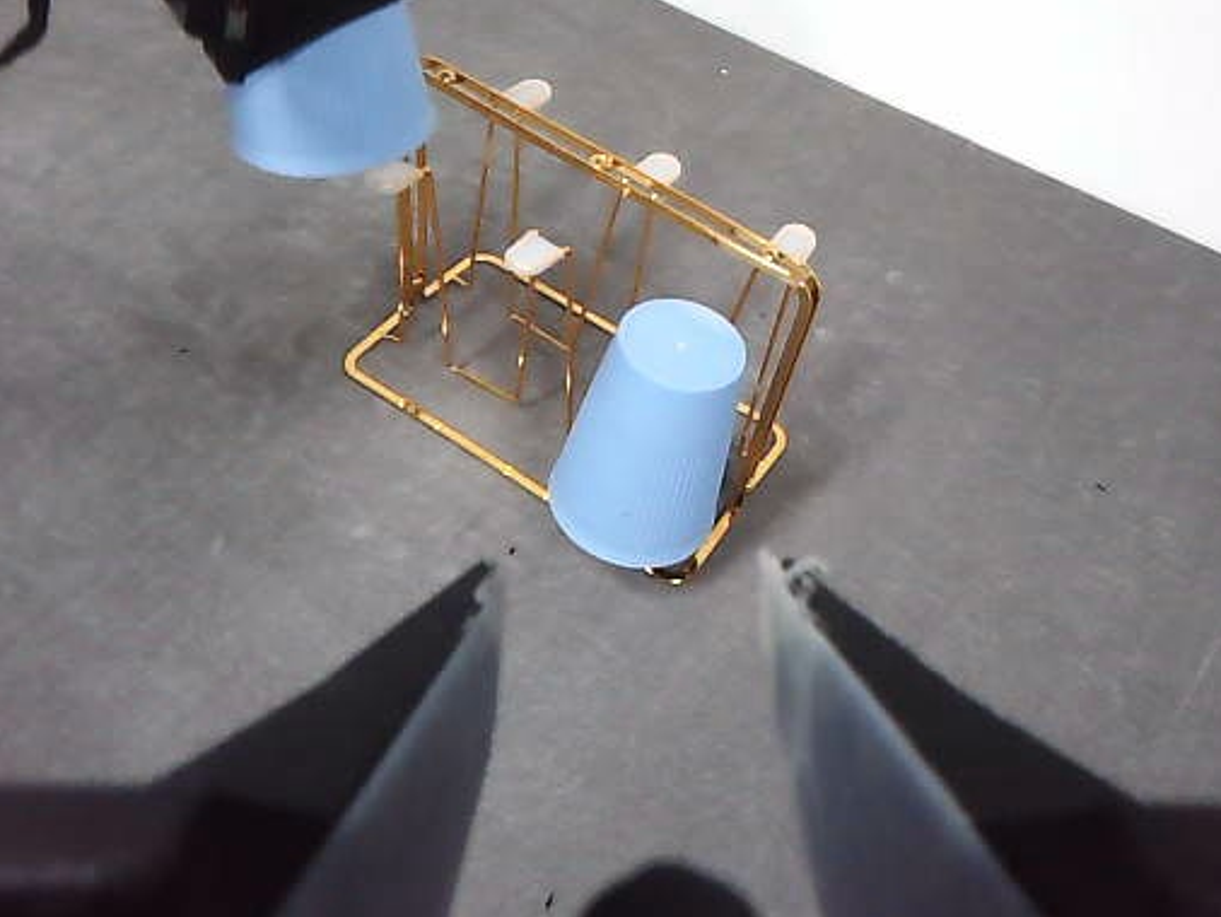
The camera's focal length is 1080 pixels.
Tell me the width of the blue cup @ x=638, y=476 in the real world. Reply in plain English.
6.7 centimeters, roughly.
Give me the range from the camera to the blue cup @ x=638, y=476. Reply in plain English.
46.5 centimeters from the camera.
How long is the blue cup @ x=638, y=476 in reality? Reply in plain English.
Around 12.5 centimeters long.
